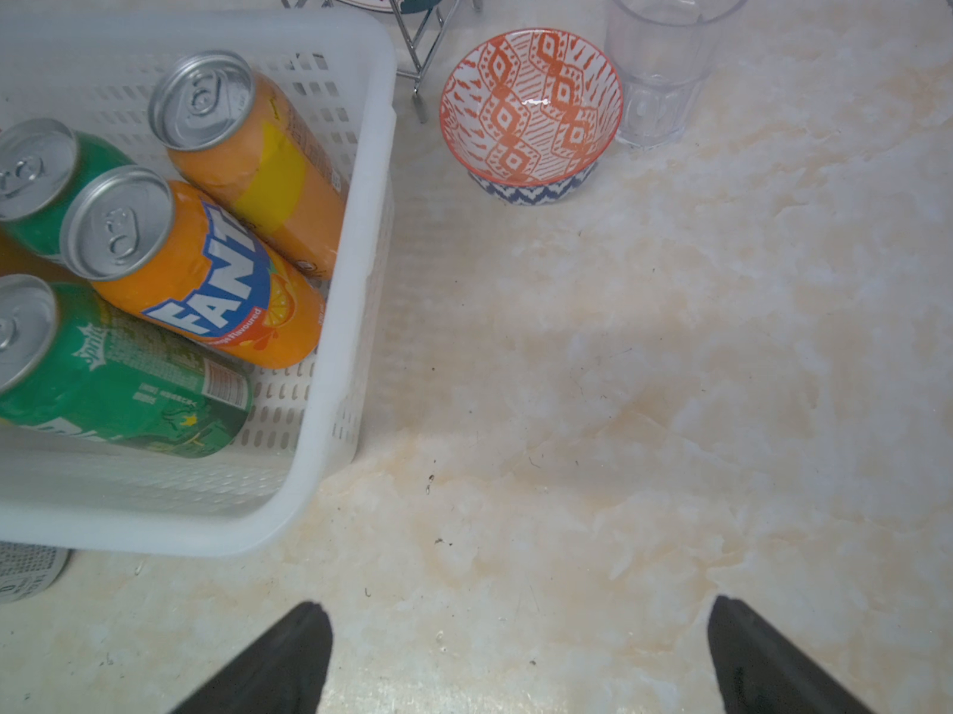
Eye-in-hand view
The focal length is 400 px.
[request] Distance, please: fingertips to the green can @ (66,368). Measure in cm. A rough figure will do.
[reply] 21 centimeters
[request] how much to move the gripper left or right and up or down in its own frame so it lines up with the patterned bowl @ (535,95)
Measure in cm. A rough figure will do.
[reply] right: 1 centimeter / up: 13 centimeters
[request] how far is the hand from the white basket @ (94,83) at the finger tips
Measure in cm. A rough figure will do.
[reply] 40 centimeters
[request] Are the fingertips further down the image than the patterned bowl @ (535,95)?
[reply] yes
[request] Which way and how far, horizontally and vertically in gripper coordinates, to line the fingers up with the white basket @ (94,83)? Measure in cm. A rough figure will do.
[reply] left: 28 centimeters, then up: 13 centimeters
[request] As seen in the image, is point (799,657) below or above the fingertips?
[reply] below
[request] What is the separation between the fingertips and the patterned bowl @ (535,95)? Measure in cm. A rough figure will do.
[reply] 31 centimeters
